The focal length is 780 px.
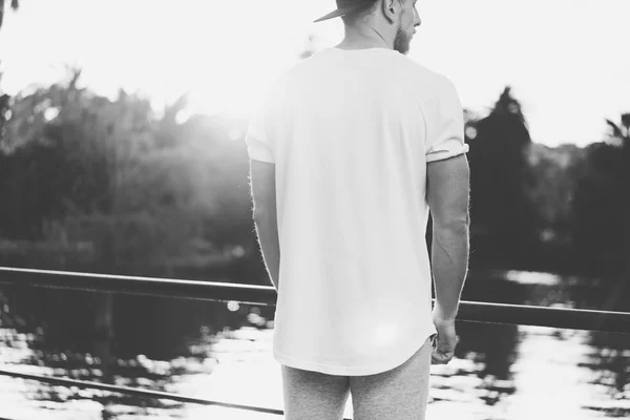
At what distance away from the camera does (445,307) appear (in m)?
1.33

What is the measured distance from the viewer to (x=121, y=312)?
194 ft

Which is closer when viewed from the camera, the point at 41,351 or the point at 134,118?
the point at 41,351

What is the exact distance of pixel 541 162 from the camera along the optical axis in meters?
70.5

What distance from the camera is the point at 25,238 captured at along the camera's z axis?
6247cm

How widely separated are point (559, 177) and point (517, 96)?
8.44m

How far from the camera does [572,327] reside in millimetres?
1752

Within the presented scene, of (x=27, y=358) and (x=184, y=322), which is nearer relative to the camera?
(x=27, y=358)

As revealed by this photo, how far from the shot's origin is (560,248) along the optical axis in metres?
72.4

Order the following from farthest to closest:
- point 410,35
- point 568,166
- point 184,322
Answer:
point 568,166, point 184,322, point 410,35

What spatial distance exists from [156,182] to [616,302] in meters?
39.9

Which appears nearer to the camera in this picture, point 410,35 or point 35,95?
point 410,35

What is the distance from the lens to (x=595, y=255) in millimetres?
68562

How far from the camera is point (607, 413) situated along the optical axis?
34.4 meters

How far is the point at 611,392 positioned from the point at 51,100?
44.3 metres

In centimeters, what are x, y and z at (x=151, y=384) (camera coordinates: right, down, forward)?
(-772, 826, 3662)

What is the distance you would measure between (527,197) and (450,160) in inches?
2861

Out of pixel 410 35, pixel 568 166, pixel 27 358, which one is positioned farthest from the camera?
pixel 568 166

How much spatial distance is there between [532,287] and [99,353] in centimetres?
3661

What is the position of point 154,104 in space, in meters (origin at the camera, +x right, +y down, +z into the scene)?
(-13.84, -9.12, 67.00)

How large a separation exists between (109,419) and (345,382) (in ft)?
5.24

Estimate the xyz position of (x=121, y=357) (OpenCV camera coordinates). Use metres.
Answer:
(-10.76, 8.20, 43.06)

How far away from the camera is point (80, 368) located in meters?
39.7
